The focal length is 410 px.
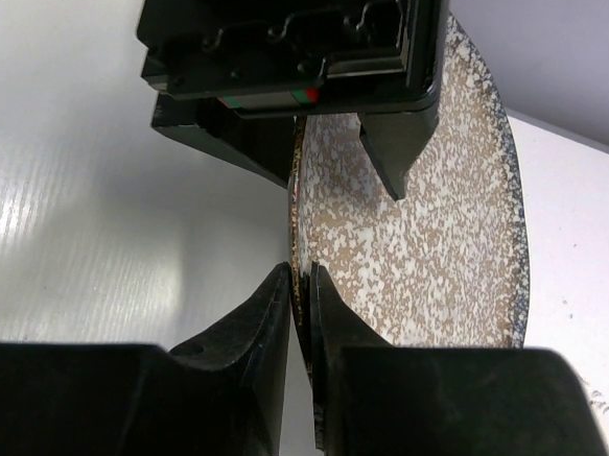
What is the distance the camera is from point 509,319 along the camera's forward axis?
0.31 meters

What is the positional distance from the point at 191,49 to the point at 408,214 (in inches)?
5.46

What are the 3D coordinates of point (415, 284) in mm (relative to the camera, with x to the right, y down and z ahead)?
(59, 30, 216)

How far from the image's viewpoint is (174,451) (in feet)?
0.17

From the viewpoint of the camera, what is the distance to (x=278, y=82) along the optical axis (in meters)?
0.10

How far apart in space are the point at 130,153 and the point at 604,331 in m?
0.41

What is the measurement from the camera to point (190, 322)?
231 mm

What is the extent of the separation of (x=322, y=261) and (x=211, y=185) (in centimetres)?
11.9

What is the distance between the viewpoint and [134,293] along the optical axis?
224 millimetres

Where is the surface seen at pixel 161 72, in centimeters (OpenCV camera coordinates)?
(-4.2, -4.6, 12.1)

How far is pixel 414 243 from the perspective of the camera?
0.22m

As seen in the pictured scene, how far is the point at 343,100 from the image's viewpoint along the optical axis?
4.23 inches

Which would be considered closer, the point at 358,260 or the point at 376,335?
the point at 376,335

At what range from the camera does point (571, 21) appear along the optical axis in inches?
12.50

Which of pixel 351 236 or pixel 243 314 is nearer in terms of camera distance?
pixel 243 314

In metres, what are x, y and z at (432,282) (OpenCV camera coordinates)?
(0.073, 0.031, 0.230)

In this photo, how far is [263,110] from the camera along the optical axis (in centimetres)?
12.1

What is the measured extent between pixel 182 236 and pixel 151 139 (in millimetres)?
62

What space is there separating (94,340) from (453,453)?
222mm

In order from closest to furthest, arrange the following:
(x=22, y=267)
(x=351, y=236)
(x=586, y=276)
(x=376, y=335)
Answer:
(x=376, y=335) → (x=351, y=236) → (x=22, y=267) → (x=586, y=276)

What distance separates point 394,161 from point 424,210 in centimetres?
9.3

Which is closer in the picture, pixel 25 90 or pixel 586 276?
pixel 25 90

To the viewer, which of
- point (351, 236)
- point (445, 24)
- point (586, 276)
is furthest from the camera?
point (586, 276)
